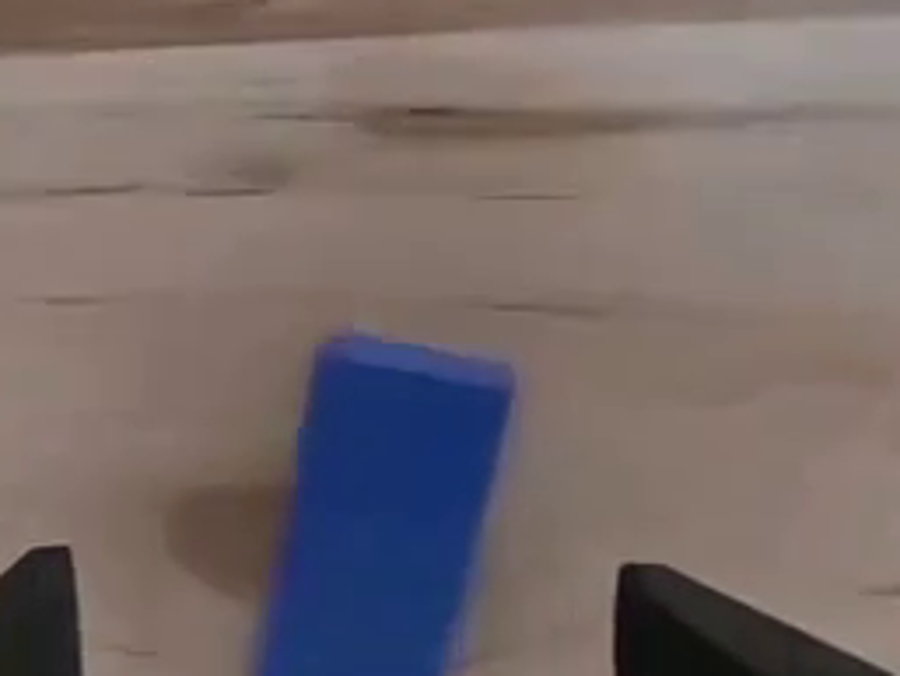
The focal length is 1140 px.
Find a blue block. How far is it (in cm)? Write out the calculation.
Pixel: (369, 625)
Edges: (269, 607), (461, 647)
Size in pixels = √((461 - 269)² + (647 - 607)²) = 196 px
Actual size ≈ 2.5 cm
Distance = focal length · actual size / size in pixels = 1140 · 2.5 / 196 = 14.5 cm
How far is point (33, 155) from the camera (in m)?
0.146
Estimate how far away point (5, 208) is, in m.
0.148
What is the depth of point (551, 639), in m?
0.154
